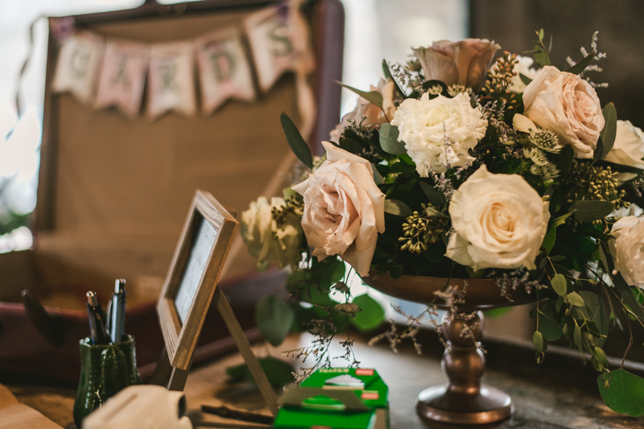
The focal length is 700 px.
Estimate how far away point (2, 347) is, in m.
0.788
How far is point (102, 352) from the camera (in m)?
0.620
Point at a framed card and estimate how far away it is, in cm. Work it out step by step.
Position in the image: (194, 276)
Opposite edges: (171, 365), (213, 197)
Size in pixels = sqrt((213 - 171)^2 + (365 - 197)^2) = 173 px
Physical size: about 15.5 cm
Distance = focal length * physical size / size in pixels = 700 * 15.5 / 173 = 62.7 cm
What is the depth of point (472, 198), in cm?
53.8
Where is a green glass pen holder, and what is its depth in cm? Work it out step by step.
Position in the image: (104, 373)
Opposite edges: (74, 421), (130, 336)
Size in pixels = sqrt((130 - 74)^2 + (421 - 336)^2) = 102 px
Physical size: about 9.0 cm
Distance = focal length * physical size / size in pixels = 700 * 9.0 / 102 = 61.8 cm
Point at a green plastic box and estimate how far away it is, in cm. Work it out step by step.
Position in the image: (336, 401)
Opposite edges: (280, 408), (387, 394)
Size in pixels = sqrt((387 - 280)^2 + (408 - 394)^2) = 108 px
Physical size: about 8.3 cm
Distance = focal length * physical size / size in pixels = 700 * 8.3 / 108 = 53.8 cm
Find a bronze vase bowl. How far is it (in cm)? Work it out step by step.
Position in the image: (460, 348)
Opposite edges: (439, 278), (477, 422)
Size in pixels = sqrt((477 - 439)^2 + (422 - 278)^2) = 149 px
Physical size: about 14.7 cm
Distance = focal length * physical size / size in pixels = 700 * 14.7 / 149 = 69.1 cm
